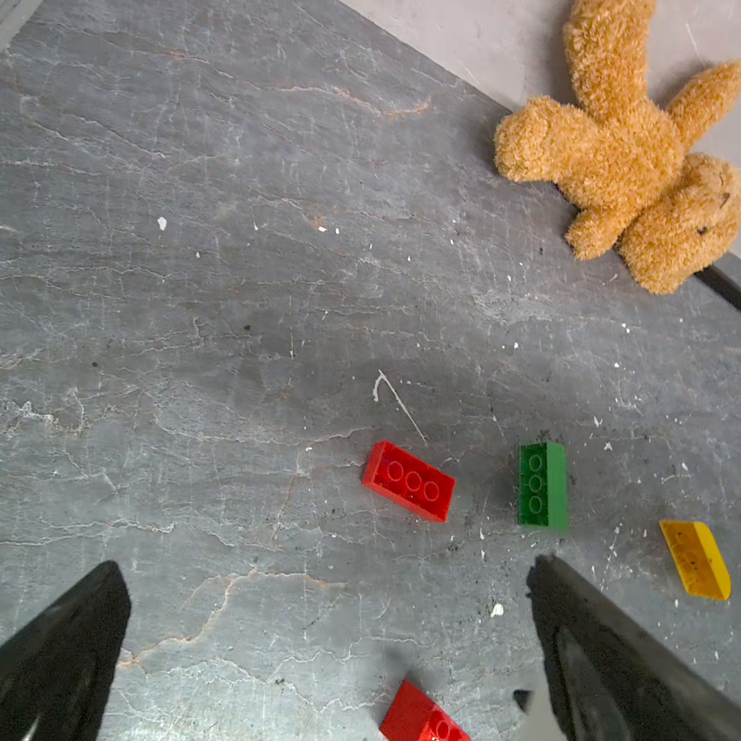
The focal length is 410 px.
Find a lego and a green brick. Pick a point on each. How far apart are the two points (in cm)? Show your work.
Lego: at (400, 477), depth ≈ 29.9 cm
Green brick: at (544, 459), depth ≈ 34.8 cm
Difference in the image plane ≈ 12.9 cm
Depth difference = 34.8 − 29.9 = 4.9 cm
Straight-line distance = √(difference in the image plane² + depth difference²) = √(12.9² + 4.9²) = 13.8 cm
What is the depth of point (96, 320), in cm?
27.8
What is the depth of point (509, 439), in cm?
36.9
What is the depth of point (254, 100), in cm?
37.4
